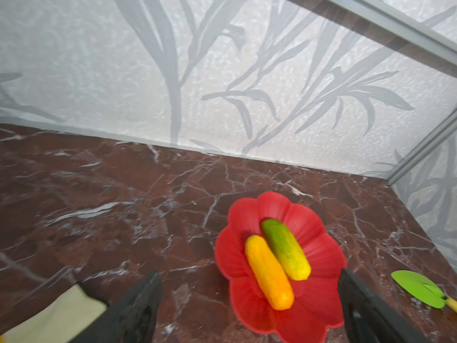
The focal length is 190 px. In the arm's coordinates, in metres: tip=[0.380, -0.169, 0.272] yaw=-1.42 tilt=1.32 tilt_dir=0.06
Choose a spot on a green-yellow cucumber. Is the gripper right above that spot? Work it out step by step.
Green-yellow cucumber: at (286, 249)
Going straight down, the gripper lands: below the image
Error right in the image ≈ 0.147 m
Error up in the image ≈ 0.138 m
Image right, in the arm's axes = (cos(yaw), sin(yaw)) = (cos(-1.42), sin(-1.42)) = (0.150, -0.989)
Image up, in the arm's axes = (-sin(yaw), cos(yaw)) = (0.989, 0.150)
Move = error right · image right + error up · image up = 0.147 · (0.150, -0.989) + 0.138 · (0.989, 0.150) = (0.159, -0.125) m
New position = tip + move = (0.380, -0.169) + (0.159, -0.125) = (0.539, -0.294) m
Distance to move = √(0.159² + (-0.125)²) = 0.202 m
Lined up (within 0.02 m)? 0.202 ≥ 0.02, so no
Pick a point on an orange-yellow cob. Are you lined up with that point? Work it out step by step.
Orange-yellow cob: at (268, 273)
Going straight down, the gripper lands: below the image
Error right in the image ≈ 0.111 m
Error up in the image ≈ 0.097 m
Image right, in the arm's axes = (cos(yaw), sin(yaw)) = (cos(-1.42), sin(-1.42)) = (0.150, -0.989)
Image up, in the arm's axes = (-sin(yaw), cos(yaw)) = (0.989, 0.150)
Move = error right · image right + error up · image up = 0.111 · (0.150, -0.989) + 0.097 · (0.989, 0.150) = (0.113, -0.095) m
New position = tip + move = (0.380, -0.169) + (0.113, -0.095) = (0.493, -0.264) m
Distance to move = √(0.113² + (-0.095)²) = 0.148 m
Lined up (within 0.02 m)? 0.148 ≥ 0.02, so no
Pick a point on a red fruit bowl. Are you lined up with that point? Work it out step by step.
Red fruit bowl: at (302, 215)
Going straight down, the gripper lands: below the image
Error right in the image ≈ 0.203 m
Error up in the image ≈ 0.223 m
Image right, in the arm's axes = (cos(yaw), sin(yaw)) = (cos(-1.42), sin(-1.42)) = (0.150, -0.989)
Image up, in the arm's axes = (-sin(yaw), cos(yaw)) = (0.989, 0.150)
Move = error right · image right + error up · image up = 0.203 · (0.150, -0.989) + 0.223 · (0.989, 0.150) = (0.251, -0.167) m
New position = tip + move = (0.380, -0.169) + (0.251, -0.167) = (0.631, -0.336) m
Distance to move = √(0.251² + (-0.167)²) = 0.301 m
Lined up (within 0.02 m)? 0.301 ≥ 0.02, so no
